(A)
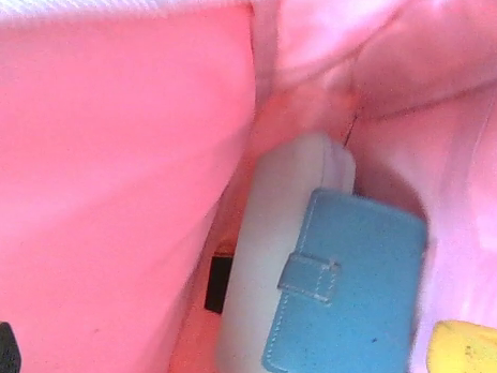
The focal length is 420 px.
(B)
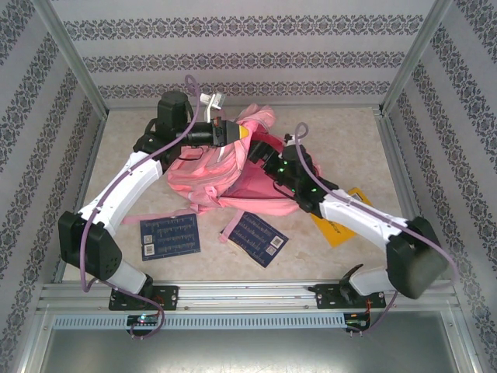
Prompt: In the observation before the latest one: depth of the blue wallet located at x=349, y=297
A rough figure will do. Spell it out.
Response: Two hundred twenty-four millimetres

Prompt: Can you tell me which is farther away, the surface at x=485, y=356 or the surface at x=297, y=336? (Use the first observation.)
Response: The surface at x=297, y=336

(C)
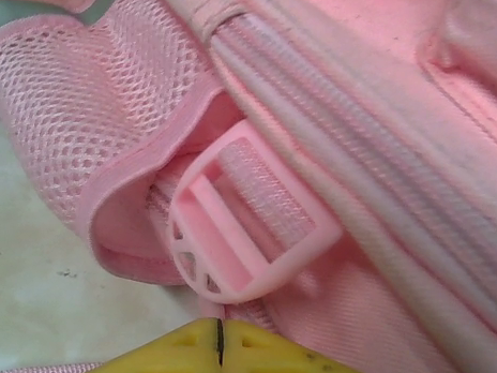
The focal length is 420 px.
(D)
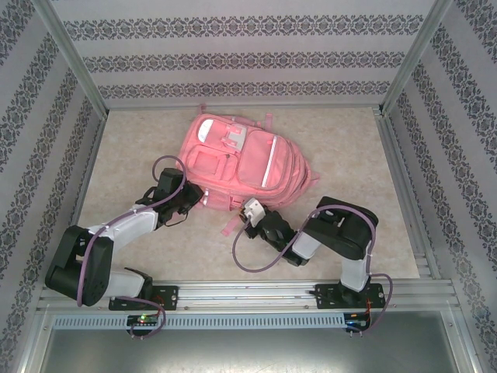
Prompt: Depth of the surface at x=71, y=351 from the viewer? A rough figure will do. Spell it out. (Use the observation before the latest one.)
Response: One hundred twenty-four millimetres

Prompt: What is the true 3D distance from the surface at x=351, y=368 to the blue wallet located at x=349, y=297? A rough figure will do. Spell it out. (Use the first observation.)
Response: Thirty-four millimetres

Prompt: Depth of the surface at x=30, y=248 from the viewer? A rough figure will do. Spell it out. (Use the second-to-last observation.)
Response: One hundred forty-seven millimetres

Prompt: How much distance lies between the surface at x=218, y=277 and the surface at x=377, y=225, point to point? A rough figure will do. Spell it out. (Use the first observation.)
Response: One hundred nineteen millimetres

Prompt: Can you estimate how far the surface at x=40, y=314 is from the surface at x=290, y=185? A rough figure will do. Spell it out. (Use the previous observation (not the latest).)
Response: Ninety-eight millimetres

